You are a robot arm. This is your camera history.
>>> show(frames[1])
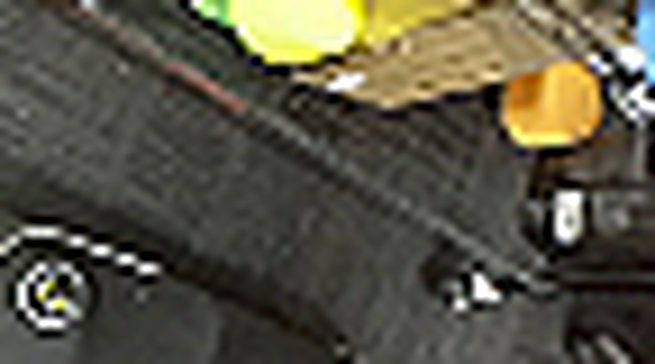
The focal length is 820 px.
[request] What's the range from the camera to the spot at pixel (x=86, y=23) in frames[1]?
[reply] 99.1 centimetres from the camera.
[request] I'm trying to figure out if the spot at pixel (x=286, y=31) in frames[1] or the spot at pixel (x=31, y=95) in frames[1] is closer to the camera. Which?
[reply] The spot at pixel (x=286, y=31) in frames[1] is the nearer one.
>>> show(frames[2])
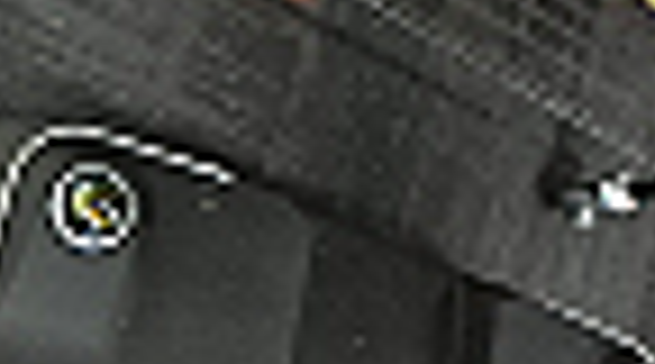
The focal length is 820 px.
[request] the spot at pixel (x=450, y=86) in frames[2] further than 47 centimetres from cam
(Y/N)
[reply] Y.
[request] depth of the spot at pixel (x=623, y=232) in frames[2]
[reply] I'd say 120.7 centimetres.
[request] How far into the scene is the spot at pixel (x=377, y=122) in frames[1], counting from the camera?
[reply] Looks like 126.0 centimetres.
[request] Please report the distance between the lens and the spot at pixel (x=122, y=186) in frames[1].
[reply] 100.5 centimetres or so.
